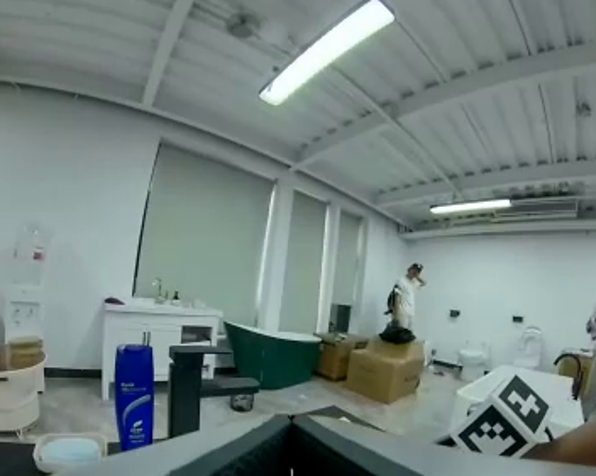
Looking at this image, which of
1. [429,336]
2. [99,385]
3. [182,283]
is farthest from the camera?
[429,336]

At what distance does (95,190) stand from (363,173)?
347.4 centimetres

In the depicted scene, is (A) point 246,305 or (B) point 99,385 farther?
(A) point 246,305

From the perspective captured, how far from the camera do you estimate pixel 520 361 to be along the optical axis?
10.251ft

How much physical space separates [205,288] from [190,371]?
2.723 metres

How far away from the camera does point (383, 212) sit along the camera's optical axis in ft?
15.533

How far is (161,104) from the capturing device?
243.7 cm

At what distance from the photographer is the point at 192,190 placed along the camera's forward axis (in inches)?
114.79

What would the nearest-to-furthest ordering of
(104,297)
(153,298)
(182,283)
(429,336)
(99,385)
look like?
(99,385) → (104,297) → (153,298) → (182,283) → (429,336)

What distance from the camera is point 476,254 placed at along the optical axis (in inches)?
169.36

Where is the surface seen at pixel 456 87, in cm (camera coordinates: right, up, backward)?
(130.3, 130.8, -188.0)

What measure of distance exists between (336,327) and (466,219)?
10.695ft

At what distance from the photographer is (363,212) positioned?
4.721m

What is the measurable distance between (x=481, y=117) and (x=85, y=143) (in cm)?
395.3

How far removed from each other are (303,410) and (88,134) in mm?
3497

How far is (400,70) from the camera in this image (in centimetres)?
199.0

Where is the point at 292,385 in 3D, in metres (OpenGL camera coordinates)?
(-0.060, -1.703, -2.636)

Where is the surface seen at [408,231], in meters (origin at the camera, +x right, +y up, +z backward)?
(2.388, 0.198, -5.356)

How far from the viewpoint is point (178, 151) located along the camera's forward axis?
286.1cm

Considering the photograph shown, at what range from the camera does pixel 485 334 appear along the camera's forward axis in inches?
149.71

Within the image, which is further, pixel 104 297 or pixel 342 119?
pixel 342 119

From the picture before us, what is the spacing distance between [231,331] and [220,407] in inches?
31.70

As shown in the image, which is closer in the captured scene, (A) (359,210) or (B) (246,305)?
(B) (246,305)
